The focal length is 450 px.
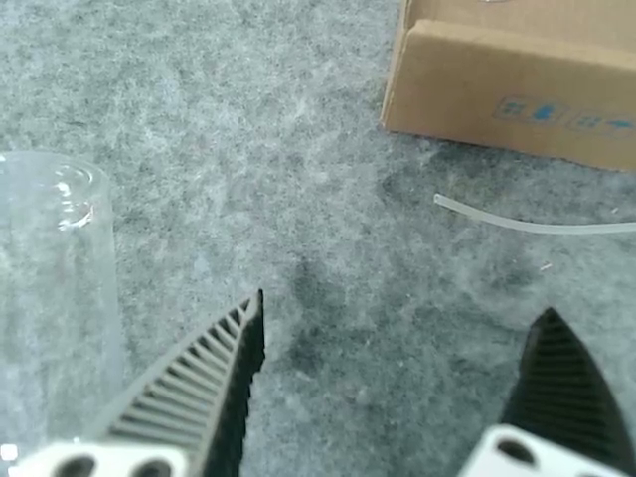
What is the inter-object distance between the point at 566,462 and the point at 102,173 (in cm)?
16.0

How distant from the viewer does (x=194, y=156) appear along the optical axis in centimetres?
16.2

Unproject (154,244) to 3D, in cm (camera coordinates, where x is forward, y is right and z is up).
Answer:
(15.6, -5.7, 0.0)

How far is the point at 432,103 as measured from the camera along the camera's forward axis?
0.441ft

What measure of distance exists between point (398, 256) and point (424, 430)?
54 millimetres

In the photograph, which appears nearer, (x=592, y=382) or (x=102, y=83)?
(x=592, y=382)

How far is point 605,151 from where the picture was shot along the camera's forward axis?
139 millimetres

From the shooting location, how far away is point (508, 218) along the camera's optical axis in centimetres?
14.9

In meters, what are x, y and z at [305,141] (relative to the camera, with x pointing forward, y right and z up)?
(0.160, -0.005, 0.036)

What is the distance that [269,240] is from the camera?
0.504 feet

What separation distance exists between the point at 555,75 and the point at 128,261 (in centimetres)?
13.9

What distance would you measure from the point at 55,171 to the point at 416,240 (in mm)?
130

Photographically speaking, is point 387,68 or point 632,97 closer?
point 632,97

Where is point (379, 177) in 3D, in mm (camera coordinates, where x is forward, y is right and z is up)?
(155, 21, 23)

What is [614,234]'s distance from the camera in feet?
0.48

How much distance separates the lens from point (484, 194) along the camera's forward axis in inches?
5.95

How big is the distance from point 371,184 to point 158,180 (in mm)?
76

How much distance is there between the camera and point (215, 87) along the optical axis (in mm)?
167

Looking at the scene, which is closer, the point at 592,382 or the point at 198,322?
the point at 592,382

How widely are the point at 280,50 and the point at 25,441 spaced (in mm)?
159

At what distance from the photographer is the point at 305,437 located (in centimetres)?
14.0
